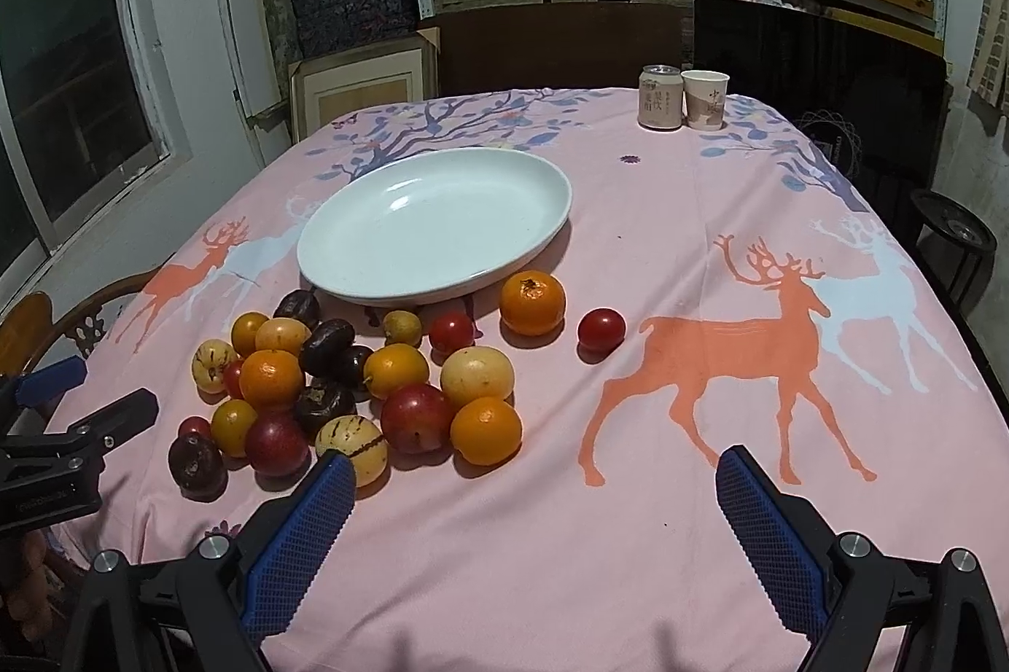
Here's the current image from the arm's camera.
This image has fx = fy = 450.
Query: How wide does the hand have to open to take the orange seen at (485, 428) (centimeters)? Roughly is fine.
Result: 4cm
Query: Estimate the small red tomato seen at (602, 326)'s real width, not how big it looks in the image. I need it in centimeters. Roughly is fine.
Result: 3cm
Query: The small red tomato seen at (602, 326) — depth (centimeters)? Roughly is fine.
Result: 28cm
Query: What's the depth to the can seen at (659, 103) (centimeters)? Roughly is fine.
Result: 57cm
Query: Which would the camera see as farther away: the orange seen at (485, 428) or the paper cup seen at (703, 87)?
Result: the paper cup
